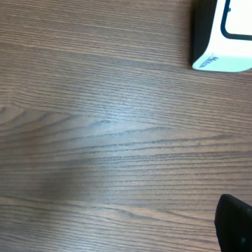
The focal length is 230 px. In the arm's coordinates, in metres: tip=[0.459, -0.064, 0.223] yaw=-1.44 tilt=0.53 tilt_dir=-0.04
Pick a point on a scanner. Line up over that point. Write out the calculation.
Scanner: at (239, 31)
Spot straight below the gripper: (76, 160)
Offset right in the image ≈ 0.197 m
Offset up in the image ≈ 0.164 m
Image right, in the arm's axes = (cos(yaw), sin(yaw)) = (cos(-1.44), sin(-1.44)) = (0.130, -0.991)
Image up, in the arm's axes = (-sin(yaw), cos(yaw)) = (0.991, 0.130)
Move = offset right * image right + offset up * image up = 0.197 * (0.130, -0.991) + 0.164 * (0.991, 0.130) = (0.188, -0.174) m
Goal = tip + move = (0.459, -0.064) + (0.188, -0.174) = (0.647, -0.238) m
Length of the move = sqrt(0.188^2 + (-0.174)^2) = 0.256 m
Lined up before moving (within 0.02 m)? 0.256 >= 0.02, so no
